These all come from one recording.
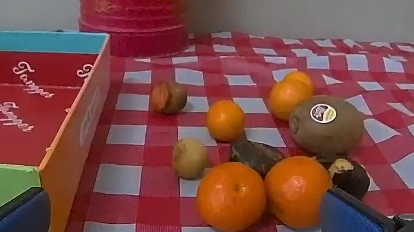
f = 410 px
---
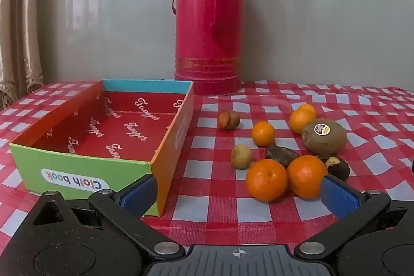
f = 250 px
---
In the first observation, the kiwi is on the right.
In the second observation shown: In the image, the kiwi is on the right.
